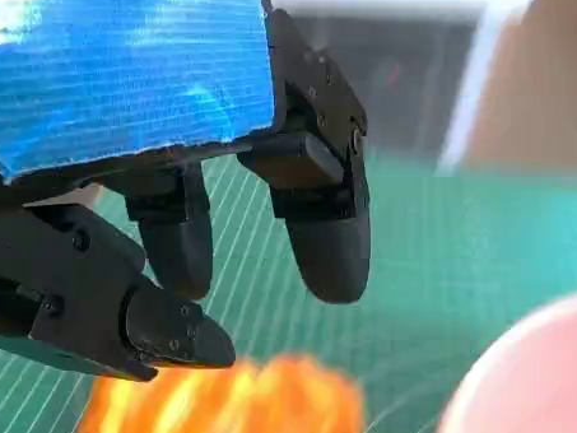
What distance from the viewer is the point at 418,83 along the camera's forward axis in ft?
3.513

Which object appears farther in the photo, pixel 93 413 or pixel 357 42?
pixel 357 42

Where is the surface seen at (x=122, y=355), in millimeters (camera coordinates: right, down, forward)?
(-31, 26, 91)

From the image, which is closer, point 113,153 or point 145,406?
point 113,153

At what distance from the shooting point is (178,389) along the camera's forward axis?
19.0 cm

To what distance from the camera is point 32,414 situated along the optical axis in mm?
231

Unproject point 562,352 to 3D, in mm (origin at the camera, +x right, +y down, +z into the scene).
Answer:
(93, 46, 170)

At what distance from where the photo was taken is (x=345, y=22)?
100.8cm

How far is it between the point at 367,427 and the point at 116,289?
0.179 meters

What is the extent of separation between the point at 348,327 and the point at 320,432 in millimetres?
98

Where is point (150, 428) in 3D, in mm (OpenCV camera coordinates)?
(-50, 78, 180)

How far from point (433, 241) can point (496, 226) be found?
4.9 cm

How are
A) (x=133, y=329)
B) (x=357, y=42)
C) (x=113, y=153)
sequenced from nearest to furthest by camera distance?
(x=113, y=153) → (x=133, y=329) → (x=357, y=42)

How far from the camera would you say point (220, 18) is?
73mm

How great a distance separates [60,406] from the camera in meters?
0.235

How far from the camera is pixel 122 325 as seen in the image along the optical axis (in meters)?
0.091

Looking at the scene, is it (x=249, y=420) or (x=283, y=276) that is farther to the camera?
(x=283, y=276)

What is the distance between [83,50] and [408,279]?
0.273 metres

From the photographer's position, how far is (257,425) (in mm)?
183

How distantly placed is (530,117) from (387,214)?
1.667 m

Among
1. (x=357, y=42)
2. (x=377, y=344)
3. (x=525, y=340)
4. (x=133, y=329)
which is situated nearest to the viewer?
(x=133, y=329)

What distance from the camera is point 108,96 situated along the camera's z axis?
61 millimetres

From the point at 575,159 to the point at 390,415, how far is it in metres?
1.622
